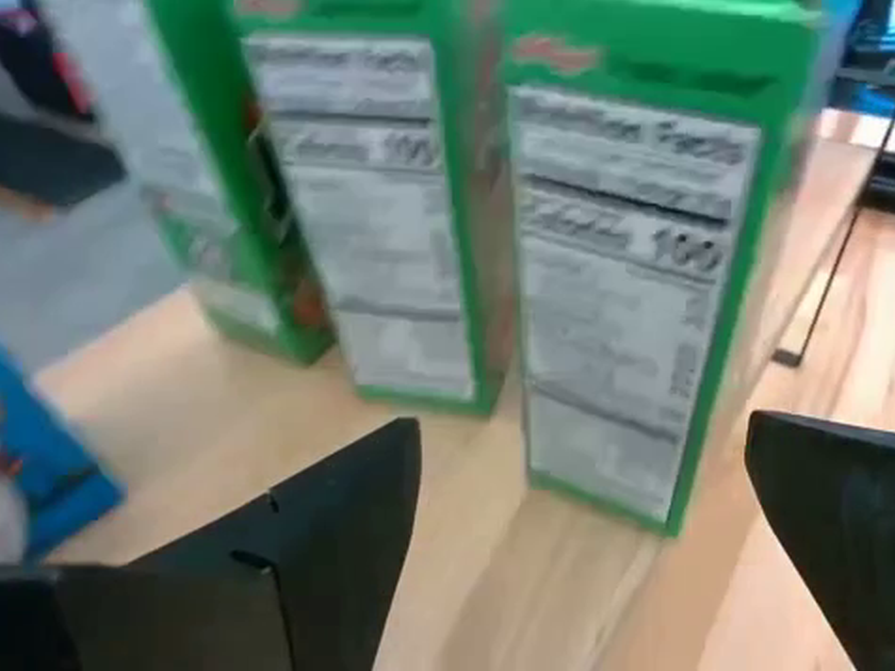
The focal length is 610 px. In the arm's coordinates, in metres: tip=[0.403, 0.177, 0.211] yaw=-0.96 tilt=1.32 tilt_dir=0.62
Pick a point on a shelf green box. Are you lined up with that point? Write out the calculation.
Shelf green box: pixel (667, 83)
Where the gripper would land if it went straight down: (576, 608)
Offset right in the image ≈ 0.010 m
Offset up in the image ≈ 0.005 m
Image right, in the arm's axes = (cos(yaw), sin(yaw)) = (cos(-0.96), sin(-0.96)) = (0.574, -0.819)
Image up, in the arm's axes = (-sin(yaw), cos(yaw)) = (0.819, 0.574)
Move = offset right × image right + offset up × image up = 0.010 × (0.574, -0.819) + 0.005 × (0.819, 0.574) = (0.010, -0.005) m
Target = tip + move = (0.403, 0.177) + (0.010, -0.005) = (0.413, 0.172) m
Distance to move = √(0.010² + (-0.005)²) = 0.011 m
Lined up (within 0.02 m)? 0.011 < 0.02, so yes
